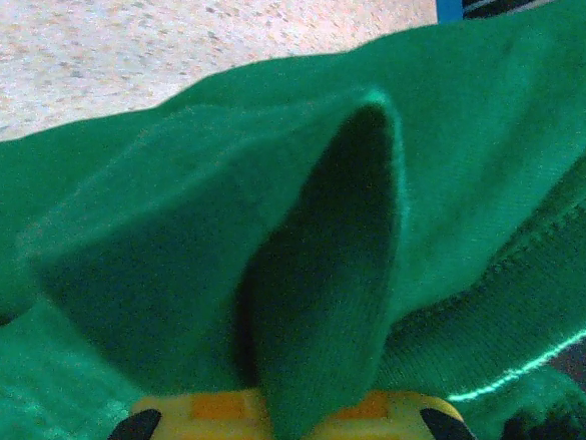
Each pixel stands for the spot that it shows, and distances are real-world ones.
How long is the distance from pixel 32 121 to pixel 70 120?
1.8 centimetres

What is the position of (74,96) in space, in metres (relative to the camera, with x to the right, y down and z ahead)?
(-0.119, -0.067, 0.209)

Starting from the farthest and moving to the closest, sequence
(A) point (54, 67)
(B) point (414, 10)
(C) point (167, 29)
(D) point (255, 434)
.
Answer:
1. (B) point (414, 10)
2. (C) point (167, 29)
3. (A) point (54, 67)
4. (D) point (255, 434)

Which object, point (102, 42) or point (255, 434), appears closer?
point (255, 434)

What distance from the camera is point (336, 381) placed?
0.07 metres

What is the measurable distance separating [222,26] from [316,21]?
73 millimetres

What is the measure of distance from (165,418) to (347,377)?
30 millimetres

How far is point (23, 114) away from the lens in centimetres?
19.7

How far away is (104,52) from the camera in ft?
0.70

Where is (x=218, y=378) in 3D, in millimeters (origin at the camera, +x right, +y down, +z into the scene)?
(-14, 29, 72)

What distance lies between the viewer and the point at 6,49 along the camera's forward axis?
0.19m

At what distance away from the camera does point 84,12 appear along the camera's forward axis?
0.21 metres

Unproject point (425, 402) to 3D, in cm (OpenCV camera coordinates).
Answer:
(2.2, 3.0, 6.5)

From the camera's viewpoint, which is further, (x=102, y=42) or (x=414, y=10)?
(x=414, y=10)

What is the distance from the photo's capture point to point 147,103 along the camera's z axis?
0.23 m

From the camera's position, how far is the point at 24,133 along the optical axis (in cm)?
19.8

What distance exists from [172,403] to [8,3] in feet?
0.73

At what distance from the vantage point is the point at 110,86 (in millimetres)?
217

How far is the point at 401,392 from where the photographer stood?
0.07 m

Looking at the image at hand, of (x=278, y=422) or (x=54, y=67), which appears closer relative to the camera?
(x=278, y=422)

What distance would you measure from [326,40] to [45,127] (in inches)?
7.66

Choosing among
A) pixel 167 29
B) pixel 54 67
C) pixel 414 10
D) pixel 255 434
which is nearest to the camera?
pixel 255 434

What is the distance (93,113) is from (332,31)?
0.18 meters
